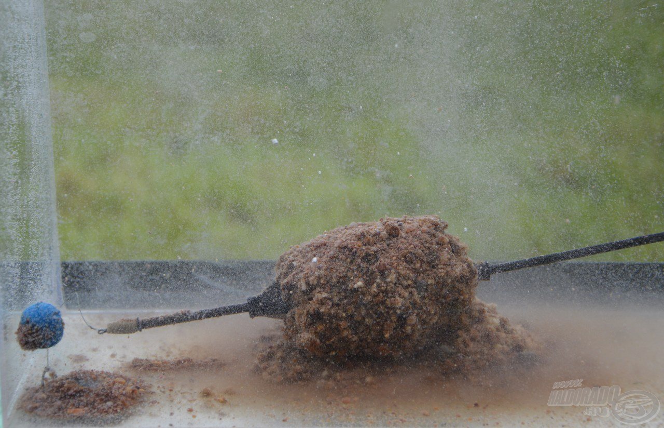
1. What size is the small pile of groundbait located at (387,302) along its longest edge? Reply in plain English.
I'd put the small pile of groundbait located at (387,302) at 6.7 centimeters.
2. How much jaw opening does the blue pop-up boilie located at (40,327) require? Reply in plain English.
Roughly 1.1 centimeters.
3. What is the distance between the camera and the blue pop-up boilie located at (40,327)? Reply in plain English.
Roughly 15.2 centimeters from the viewpoint.
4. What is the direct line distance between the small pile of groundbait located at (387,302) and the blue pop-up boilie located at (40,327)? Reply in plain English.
approx 8.7 centimeters
